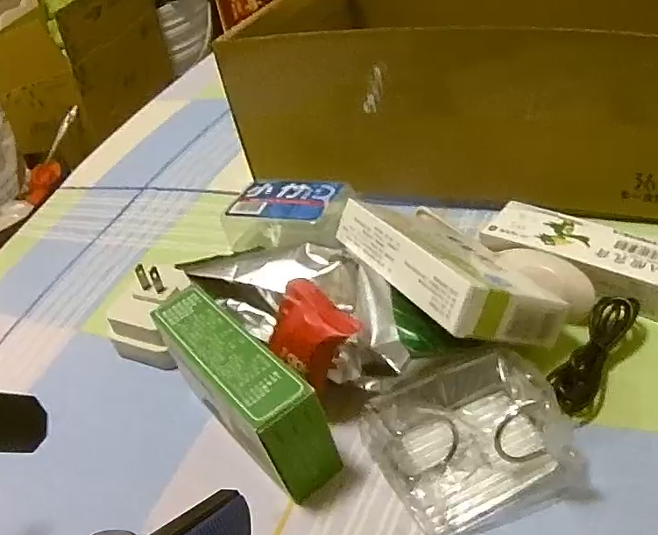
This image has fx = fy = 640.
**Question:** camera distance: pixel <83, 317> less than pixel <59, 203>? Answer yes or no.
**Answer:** Yes.

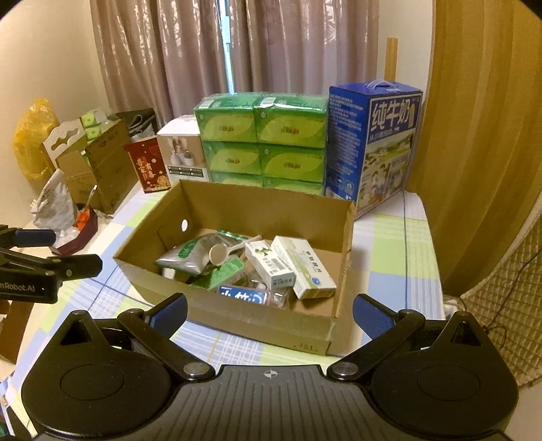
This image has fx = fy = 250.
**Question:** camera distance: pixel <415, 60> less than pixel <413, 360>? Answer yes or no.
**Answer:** No.

